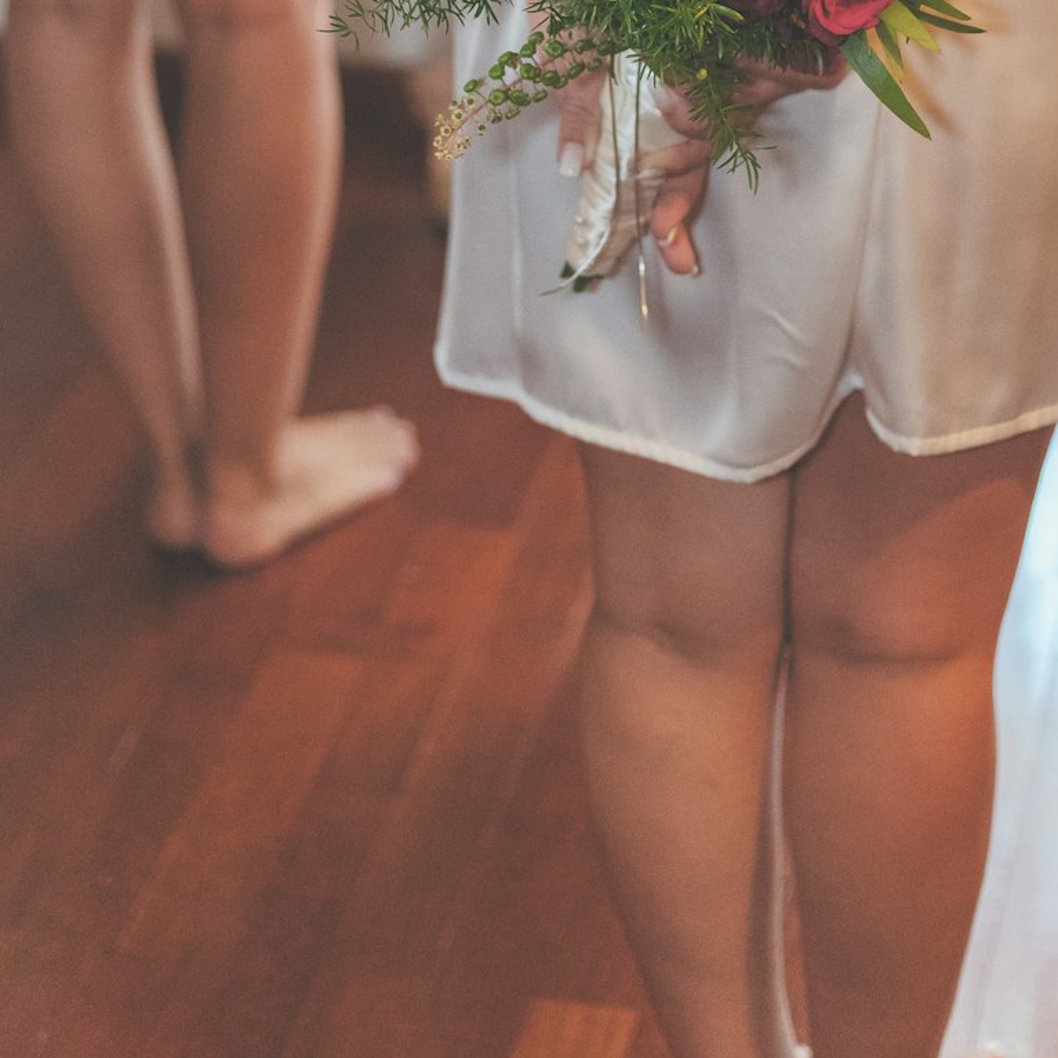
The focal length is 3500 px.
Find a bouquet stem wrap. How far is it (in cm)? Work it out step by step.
Position in the image: (618, 173)
Endpoints: (593, 277), (643, 66)
Size in the image = √((643 − 593)² + (277 − 66)²) = 217 px
Actual size ≈ 10.6 cm
Depth = focal length × actual size / size in the image = 3500 × 10.6 / 217 = 171.0 cm
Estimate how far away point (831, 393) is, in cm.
176.8
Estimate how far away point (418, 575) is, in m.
2.548
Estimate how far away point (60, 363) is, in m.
2.850
